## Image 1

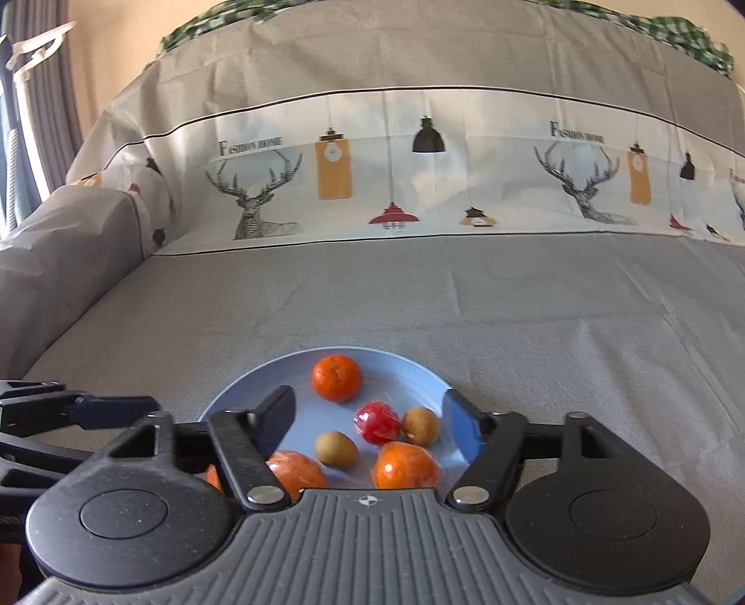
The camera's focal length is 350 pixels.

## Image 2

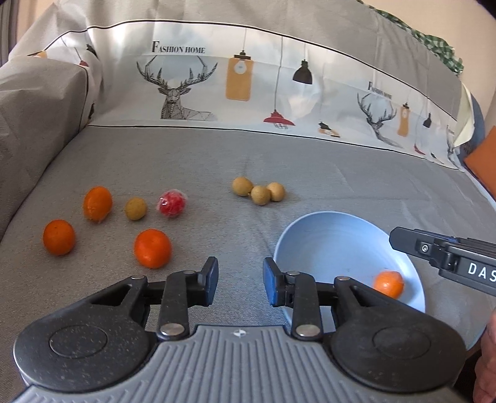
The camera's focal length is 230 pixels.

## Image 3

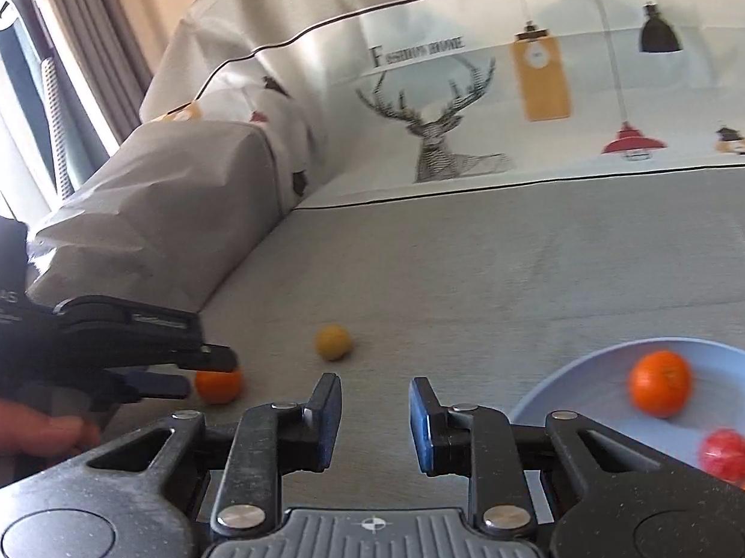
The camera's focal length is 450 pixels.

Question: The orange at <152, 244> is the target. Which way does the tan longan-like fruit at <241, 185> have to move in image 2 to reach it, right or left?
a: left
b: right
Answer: a

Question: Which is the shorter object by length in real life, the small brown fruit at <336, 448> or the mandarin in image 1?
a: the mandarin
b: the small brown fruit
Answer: b

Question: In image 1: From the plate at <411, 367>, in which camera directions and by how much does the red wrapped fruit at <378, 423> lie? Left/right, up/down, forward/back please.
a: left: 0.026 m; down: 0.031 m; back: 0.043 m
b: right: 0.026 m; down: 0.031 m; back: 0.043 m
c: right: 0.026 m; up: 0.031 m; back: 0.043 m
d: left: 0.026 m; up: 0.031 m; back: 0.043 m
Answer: a

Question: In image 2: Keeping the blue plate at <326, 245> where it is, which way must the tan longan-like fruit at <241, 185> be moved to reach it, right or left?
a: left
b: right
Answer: b

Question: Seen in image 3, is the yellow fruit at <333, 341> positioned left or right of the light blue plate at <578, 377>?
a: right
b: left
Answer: b

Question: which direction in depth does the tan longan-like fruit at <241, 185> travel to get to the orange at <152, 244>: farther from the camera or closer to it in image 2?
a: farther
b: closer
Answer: b

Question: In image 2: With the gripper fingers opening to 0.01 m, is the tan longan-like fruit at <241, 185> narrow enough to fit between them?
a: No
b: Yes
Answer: a

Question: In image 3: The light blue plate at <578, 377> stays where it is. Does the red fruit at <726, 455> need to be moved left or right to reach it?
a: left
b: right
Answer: a

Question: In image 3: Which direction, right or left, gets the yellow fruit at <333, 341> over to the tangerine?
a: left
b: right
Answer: b

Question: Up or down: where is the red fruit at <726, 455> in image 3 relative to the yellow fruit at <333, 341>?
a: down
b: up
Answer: a

